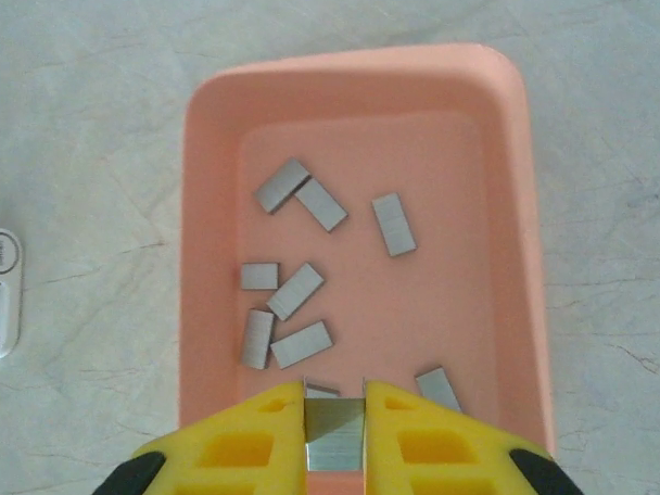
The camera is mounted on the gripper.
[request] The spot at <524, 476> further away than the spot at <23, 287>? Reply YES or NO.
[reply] NO
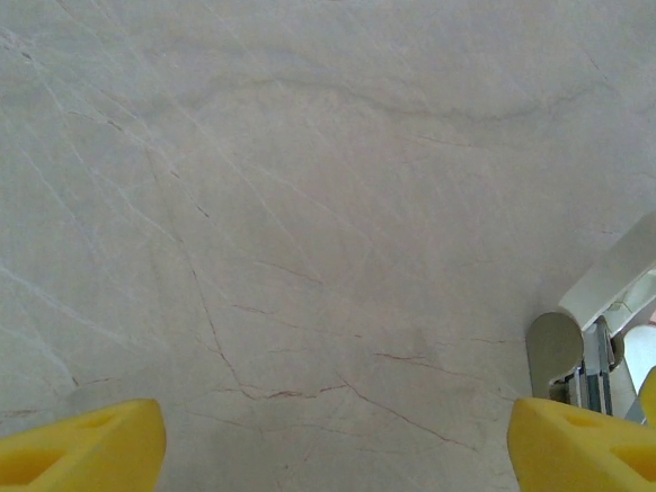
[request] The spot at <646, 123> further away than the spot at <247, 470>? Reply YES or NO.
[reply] YES
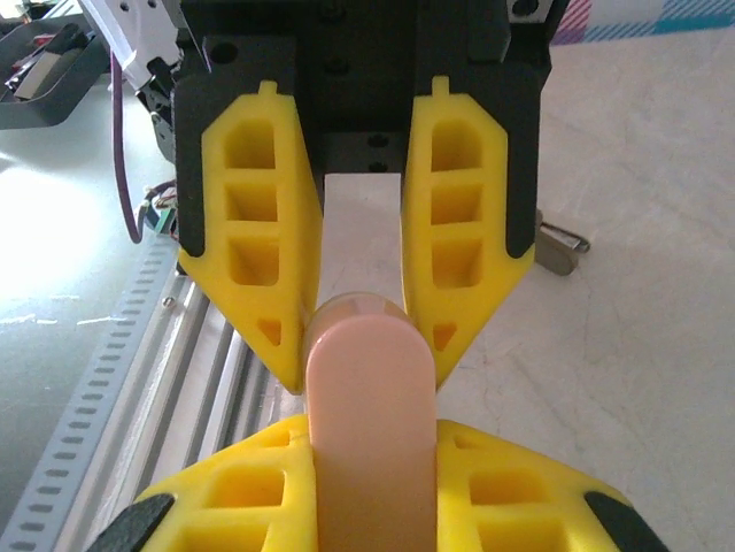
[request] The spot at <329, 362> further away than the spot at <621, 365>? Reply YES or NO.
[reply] NO
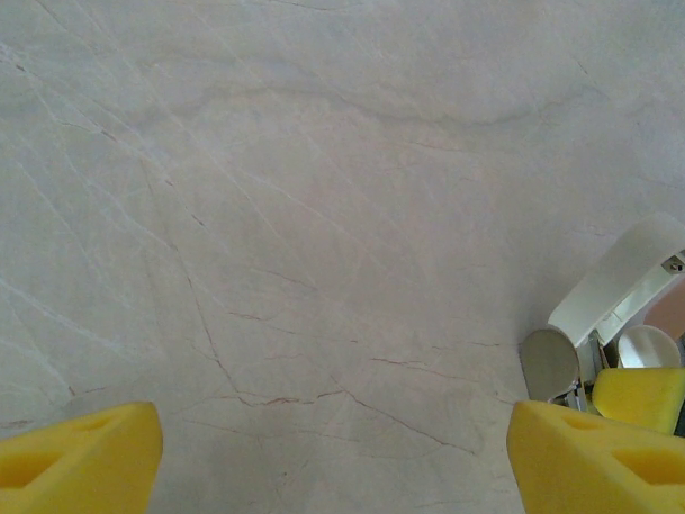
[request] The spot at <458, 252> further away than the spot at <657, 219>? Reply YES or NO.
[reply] YES
